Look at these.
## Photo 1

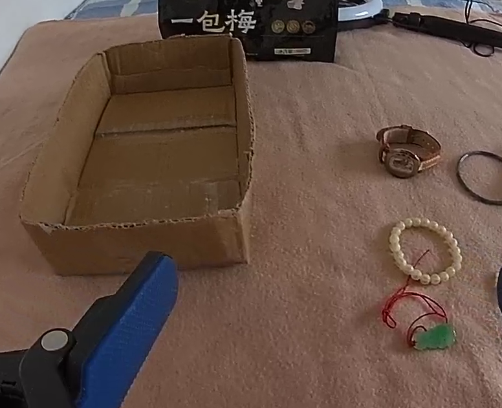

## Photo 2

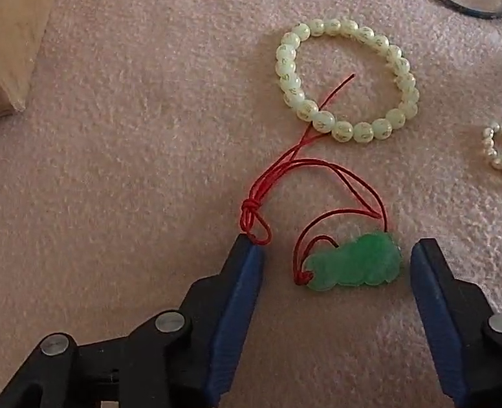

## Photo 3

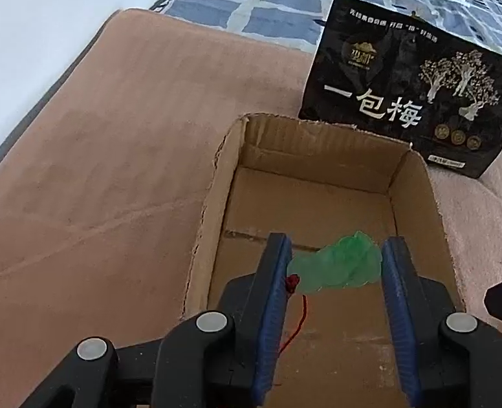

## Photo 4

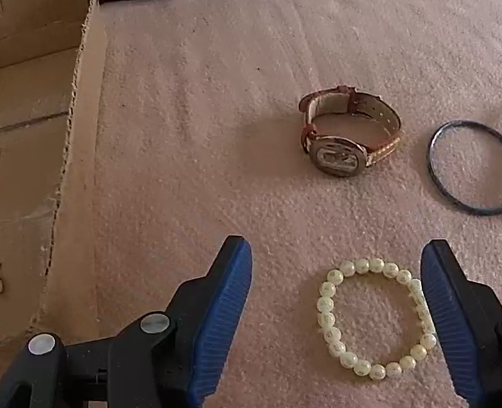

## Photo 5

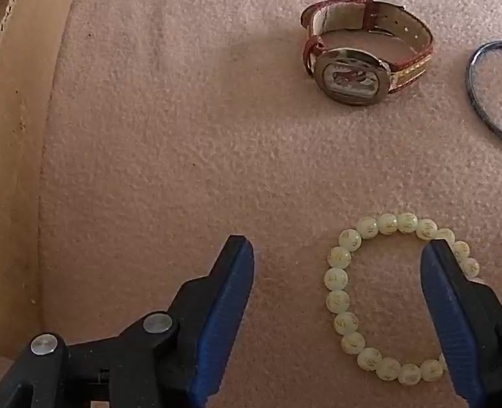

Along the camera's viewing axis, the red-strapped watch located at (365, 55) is 14 cm out.
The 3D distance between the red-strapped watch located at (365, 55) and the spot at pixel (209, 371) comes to 13 cm.
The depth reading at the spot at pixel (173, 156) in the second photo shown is 14 cm.
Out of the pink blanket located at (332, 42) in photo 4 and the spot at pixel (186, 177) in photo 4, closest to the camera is the spot at pixel (186, 177) in photo 4.
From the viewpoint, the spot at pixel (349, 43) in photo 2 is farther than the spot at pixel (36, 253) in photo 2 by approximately 3 cm.
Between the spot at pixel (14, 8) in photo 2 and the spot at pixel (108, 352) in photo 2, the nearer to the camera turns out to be the spot at pixel (108, 352) in photo 2.
